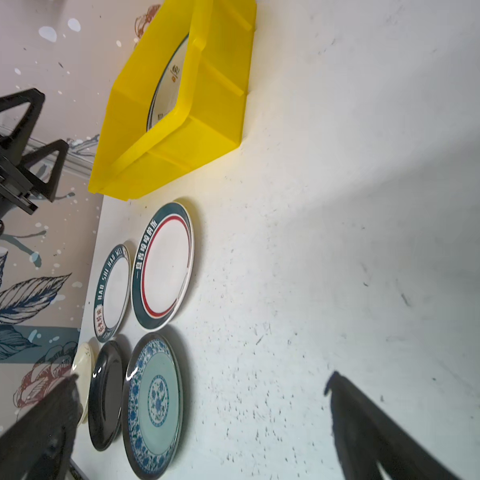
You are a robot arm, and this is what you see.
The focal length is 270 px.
From the hand's current position, the blue-patterned plate @ (x=151, y=409) is to the left.
In the pointing direction, the distance still to close between the jaws and the yellow plastic bin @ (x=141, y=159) is 33.6 centimetres.
Compared with the fingertips, the yellow plastic bin sits off to the side by 8.9 centimetres to the left.
In the eye-in-hand camera, the up/down gap between the gripper's aim and the blue-patterned plate @ (x=151, y=409) is 25.9 centimetres down.
